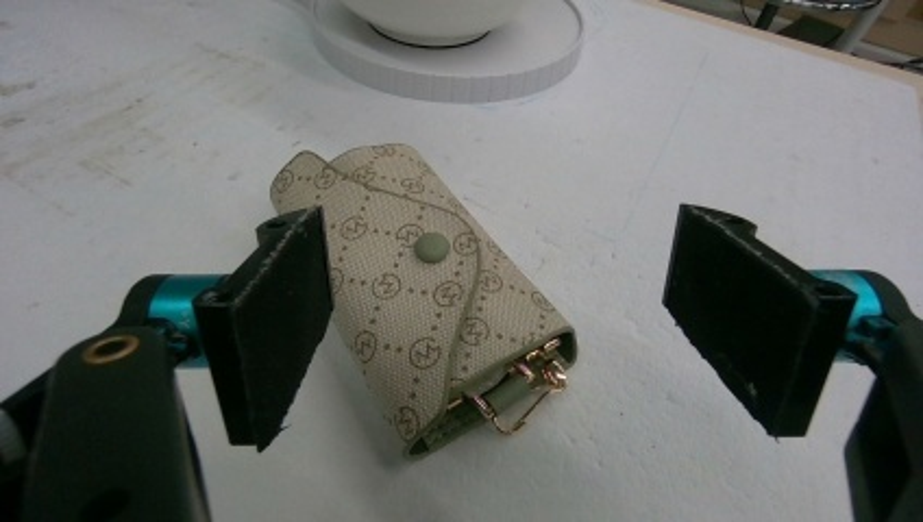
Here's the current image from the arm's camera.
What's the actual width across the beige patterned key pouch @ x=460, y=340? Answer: 0.053 m.
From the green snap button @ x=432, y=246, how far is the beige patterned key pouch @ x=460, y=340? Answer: 0.028 m.
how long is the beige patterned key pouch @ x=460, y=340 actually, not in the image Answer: 0.109 m.
